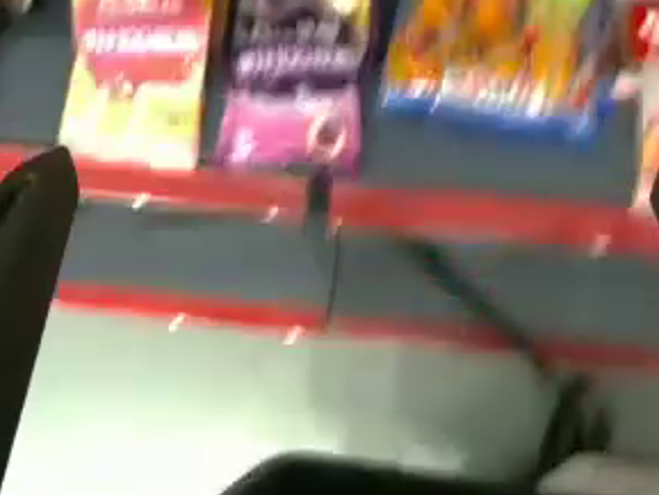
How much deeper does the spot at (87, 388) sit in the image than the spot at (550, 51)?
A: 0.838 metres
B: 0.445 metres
B: 0.445 metres

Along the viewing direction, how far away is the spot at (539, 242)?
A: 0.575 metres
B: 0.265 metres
A: 0.575 metres

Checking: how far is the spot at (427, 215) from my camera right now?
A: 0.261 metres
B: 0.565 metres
B: 0.565 metres

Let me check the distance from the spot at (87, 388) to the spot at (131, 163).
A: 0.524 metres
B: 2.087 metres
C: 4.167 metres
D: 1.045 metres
A: 0.524 metres

